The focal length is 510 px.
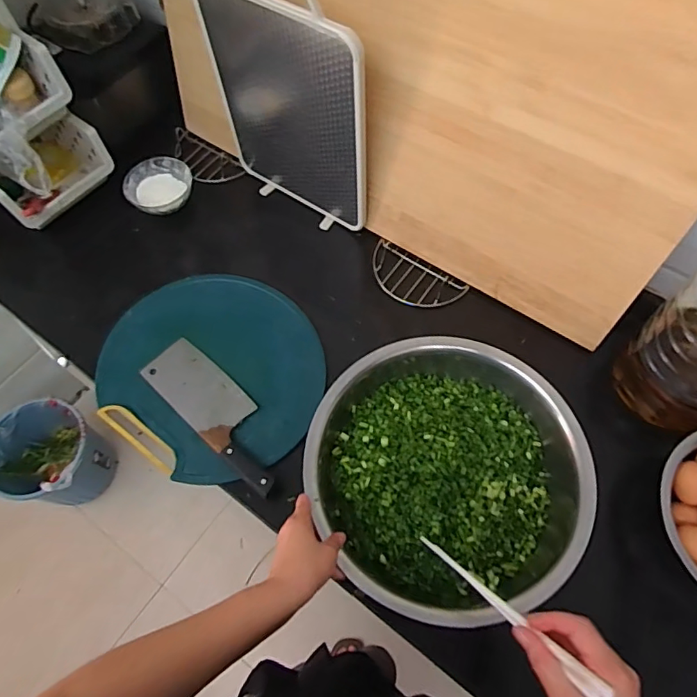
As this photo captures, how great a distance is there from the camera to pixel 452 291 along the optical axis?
850 mm

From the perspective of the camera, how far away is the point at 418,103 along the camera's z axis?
27.30 inches

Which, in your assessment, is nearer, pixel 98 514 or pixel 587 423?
pixel 587 423

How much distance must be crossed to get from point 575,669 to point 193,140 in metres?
1.059

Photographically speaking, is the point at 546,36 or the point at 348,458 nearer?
the point at 546,36

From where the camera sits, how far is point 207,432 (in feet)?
2.408

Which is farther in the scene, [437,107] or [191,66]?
[191,66]

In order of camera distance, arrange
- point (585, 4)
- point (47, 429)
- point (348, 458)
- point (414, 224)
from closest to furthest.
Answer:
point (585, 4), point (348, 458), point (414, 224), point (47, 429)

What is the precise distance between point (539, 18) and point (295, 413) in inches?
23.00

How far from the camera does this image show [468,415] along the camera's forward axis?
672 millimetres

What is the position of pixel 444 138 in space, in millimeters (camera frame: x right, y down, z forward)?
(132, -290, 703)

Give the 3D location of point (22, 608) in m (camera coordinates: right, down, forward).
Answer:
(-0.846, 0.675, 1.319)

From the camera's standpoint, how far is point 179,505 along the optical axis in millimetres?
1434

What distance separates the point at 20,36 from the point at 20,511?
1149mm

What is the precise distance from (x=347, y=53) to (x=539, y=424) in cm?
54.4

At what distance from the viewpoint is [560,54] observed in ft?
1.812

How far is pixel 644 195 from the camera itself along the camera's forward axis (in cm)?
60.7

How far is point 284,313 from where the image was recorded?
84.7 centimetres

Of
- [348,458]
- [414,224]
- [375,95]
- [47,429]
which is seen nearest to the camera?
[348,458]

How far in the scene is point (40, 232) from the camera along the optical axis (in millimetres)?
912

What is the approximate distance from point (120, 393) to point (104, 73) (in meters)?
0.598

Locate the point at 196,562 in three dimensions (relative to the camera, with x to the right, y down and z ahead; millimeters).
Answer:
(-414, 586, 1390)

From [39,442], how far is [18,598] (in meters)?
0.399
